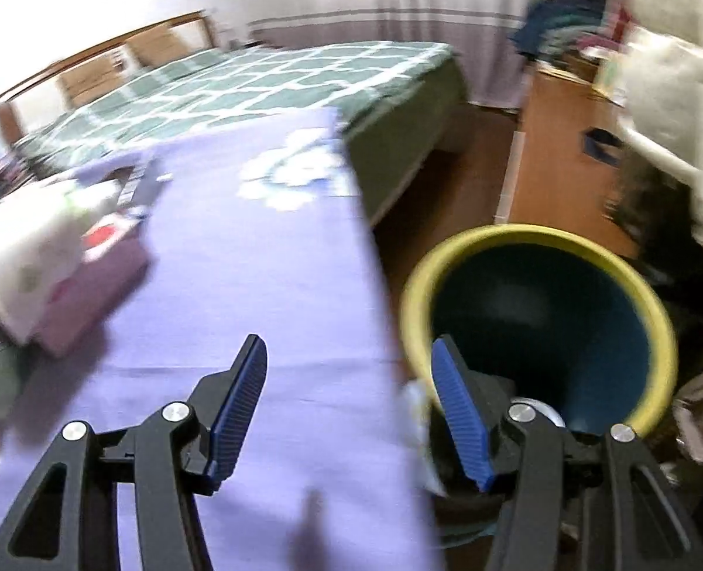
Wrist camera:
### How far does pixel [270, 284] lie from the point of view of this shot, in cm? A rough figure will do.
That's 24 cm.

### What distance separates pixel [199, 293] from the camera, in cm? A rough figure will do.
About 24 cm.

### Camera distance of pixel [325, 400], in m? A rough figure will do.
About 0.17 m.

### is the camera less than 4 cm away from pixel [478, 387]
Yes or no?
No

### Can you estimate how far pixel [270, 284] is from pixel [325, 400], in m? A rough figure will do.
About 0.10 m, straight-line.

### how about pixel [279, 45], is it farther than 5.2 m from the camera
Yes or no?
No

